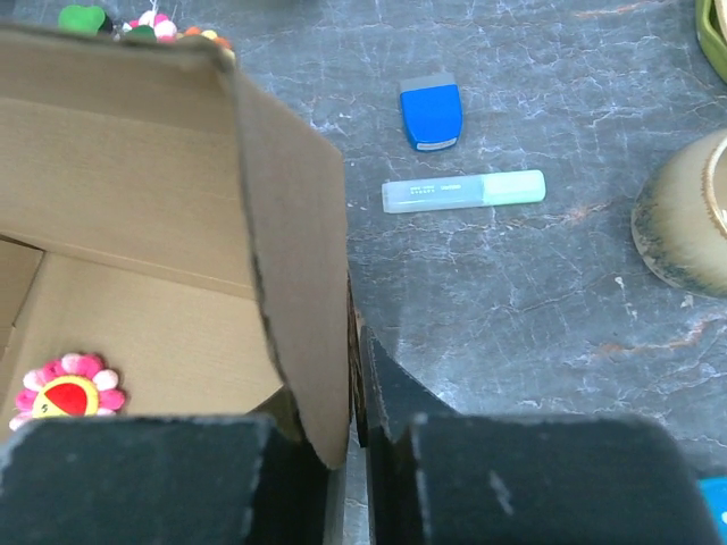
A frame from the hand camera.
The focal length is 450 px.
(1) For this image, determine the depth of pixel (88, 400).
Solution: 299 mm
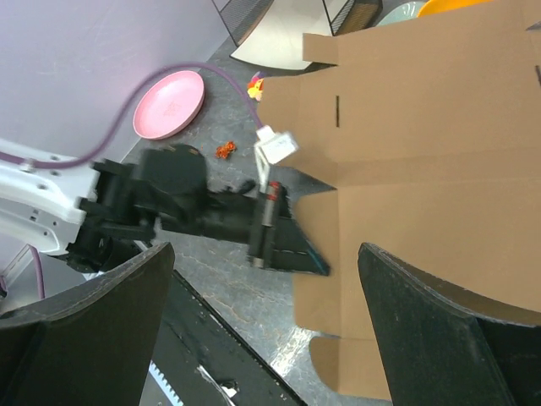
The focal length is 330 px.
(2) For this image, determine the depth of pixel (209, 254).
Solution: 564 mm
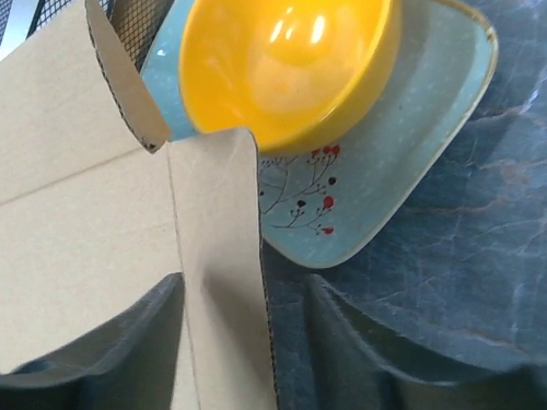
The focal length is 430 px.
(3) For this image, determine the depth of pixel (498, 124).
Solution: 193 mm
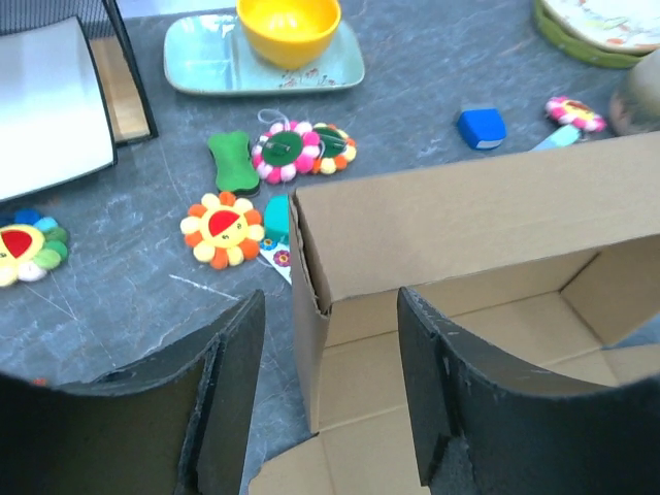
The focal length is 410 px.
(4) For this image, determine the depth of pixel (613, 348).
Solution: 347 mm
